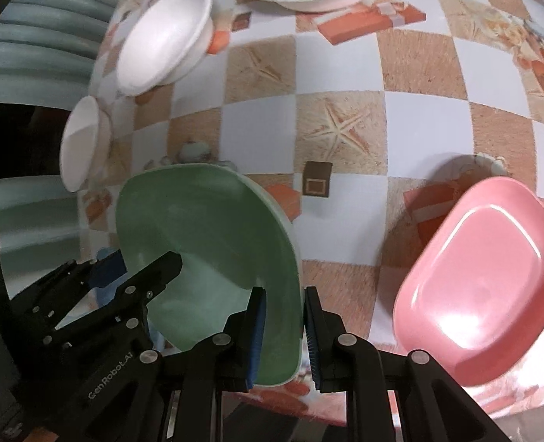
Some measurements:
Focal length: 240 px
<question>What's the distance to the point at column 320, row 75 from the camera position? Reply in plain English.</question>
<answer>The range from the camera to the point at column 320, row 75 is 6.6 inches.</answer>
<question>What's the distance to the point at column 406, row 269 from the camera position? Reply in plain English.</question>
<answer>The range from the camera to the point at column 406, row 269 is 6.3 inches.</answer>
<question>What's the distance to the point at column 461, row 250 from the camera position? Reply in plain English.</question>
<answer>The range from the camera to the point at column 461, row 250 is 5.5 inches.</answer>
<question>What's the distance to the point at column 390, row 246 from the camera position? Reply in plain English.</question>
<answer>The range from the camera to the point at column 390, row 246 is 6.2 inches.</answer>
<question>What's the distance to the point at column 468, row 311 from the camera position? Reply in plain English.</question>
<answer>The range from the camera to the point at column 468, row 311 is 5.4 inches.</answer>
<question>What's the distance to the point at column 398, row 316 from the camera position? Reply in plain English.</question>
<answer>The range from the camera to the point at column 398, row 316 is 6.0 inches.</answer>
